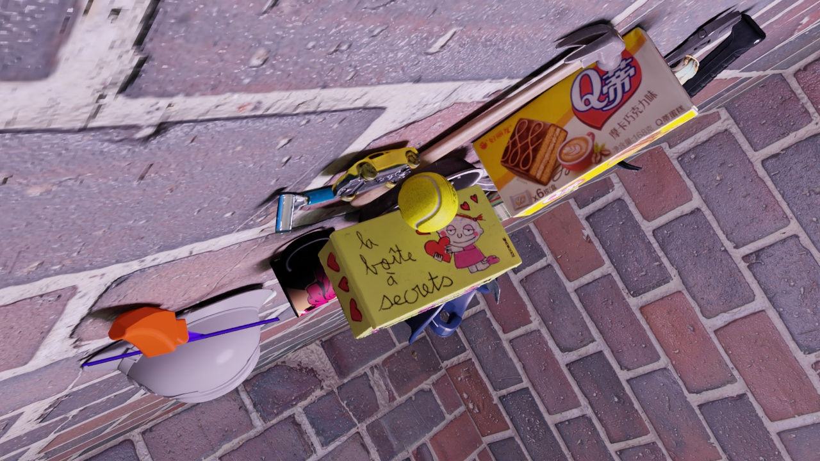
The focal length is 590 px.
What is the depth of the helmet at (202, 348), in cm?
84.3
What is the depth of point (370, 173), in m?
0.56
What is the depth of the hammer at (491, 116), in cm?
62.5
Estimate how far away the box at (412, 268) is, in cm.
71.4
